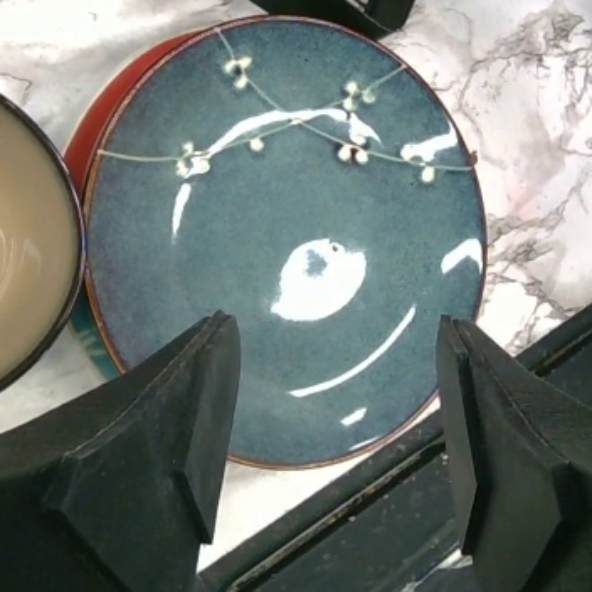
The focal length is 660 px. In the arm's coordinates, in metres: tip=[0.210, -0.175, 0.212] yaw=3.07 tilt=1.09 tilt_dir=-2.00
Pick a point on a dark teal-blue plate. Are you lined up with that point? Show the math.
Dark teal-blue plate: at (285, 184)
Where the gripper would land if it went straight down: (149, 326)
Offset right in the picture ≈ 0.065 m
Offset up in the picture ≈ 0.070 m
Picture right, in the arm's axes = (cos(yaw), sin(yaw)) = (cos(3.07), sin(3.07)) = (-0.997, 0.072)
Picture up, in the arm's axes = (-sin(yaw), cos(yaw)) = (-0.072, -0.997)
Move = offset right · picture right + offset up · picture up = 0.065 · (-0.997, 0.072) + 0.070 · (-0.072, -0.997) = (-0.070, -0.065) m
Target = tip + move = (0.210, -0.175) + (-0.070, -0.065) = (0.140, -0.240) m
Length of the move = √((-0.070)² + (-0.065)²) = 0.096 m
Lined up (within 0.02 m)? 0.096 ≥ 0.02, so no
